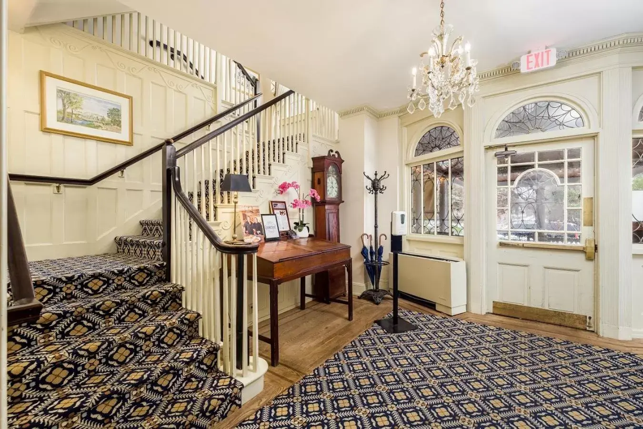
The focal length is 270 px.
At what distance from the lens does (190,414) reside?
1522 mm

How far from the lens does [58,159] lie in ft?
8.29

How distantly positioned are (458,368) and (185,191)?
280 centimetres

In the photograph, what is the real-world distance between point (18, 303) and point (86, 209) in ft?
8.16

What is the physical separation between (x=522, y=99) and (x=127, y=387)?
14.8 ft

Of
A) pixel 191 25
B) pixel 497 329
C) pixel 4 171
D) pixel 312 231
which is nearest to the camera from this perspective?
pixel 4 171

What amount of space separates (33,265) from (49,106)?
1.44 meters

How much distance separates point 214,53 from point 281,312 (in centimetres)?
384

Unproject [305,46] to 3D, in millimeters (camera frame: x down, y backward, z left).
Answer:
(-1710, -2723, 163)

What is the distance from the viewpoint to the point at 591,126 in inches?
112

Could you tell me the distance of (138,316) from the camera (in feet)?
6.39

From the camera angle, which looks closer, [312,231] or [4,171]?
[4,171]

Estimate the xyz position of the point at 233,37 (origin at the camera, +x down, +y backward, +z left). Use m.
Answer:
(-1.70, -2.56, 0.84)

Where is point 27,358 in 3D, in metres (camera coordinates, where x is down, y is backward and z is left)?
(0.76, -1.41, 1.56)

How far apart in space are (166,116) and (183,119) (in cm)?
20

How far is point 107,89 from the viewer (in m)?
2.79

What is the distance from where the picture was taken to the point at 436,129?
3.98 meters

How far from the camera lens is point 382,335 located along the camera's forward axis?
2.83 meters

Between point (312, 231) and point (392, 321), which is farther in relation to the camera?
point (312, 231)

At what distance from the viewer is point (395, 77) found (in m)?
3.37

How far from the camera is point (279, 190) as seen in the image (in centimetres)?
350

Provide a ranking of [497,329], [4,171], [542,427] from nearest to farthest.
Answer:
[4,171]
[542,427]
[497,329]

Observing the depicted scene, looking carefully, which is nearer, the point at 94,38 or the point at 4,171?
the point at 4,171
